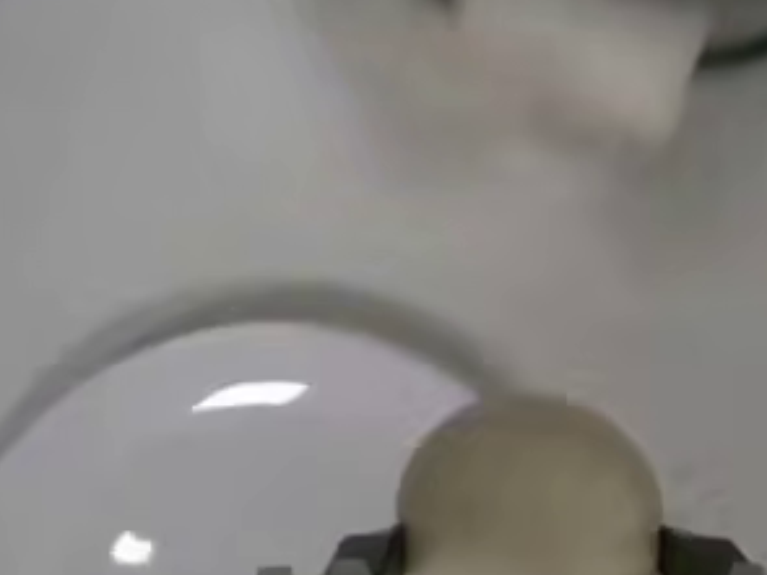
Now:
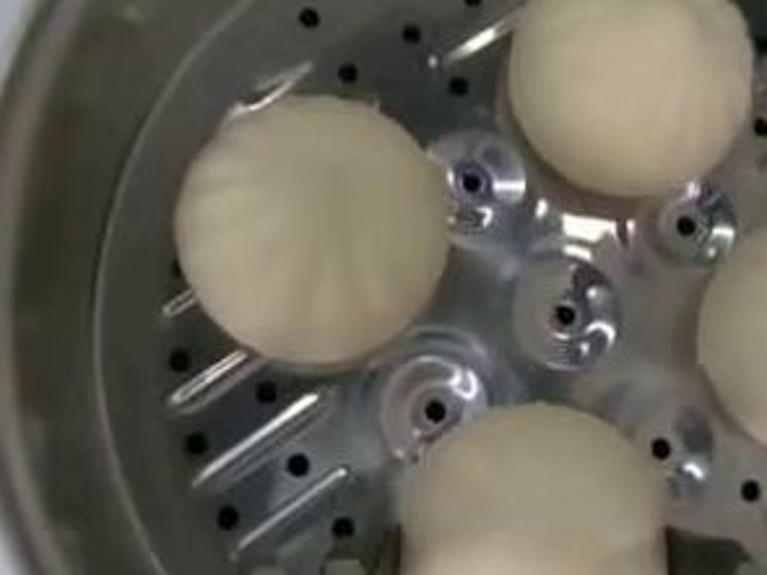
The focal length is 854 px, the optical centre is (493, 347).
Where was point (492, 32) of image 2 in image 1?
out of view
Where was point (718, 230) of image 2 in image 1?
out of view
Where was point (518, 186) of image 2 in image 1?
out of view
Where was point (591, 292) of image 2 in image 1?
out of view
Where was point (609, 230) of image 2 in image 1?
out of view
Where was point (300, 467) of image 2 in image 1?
out of view
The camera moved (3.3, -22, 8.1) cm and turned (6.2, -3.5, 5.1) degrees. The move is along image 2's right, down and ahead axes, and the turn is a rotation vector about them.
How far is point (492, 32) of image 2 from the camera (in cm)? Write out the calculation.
Match in image 1: out of view, so can't triangulate
Estimated depth ≈ 27.5 cm
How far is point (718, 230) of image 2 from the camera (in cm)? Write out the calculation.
Match in image 1: out of view, so can't triangulate
Estimated depth ≈ 27.5 cm
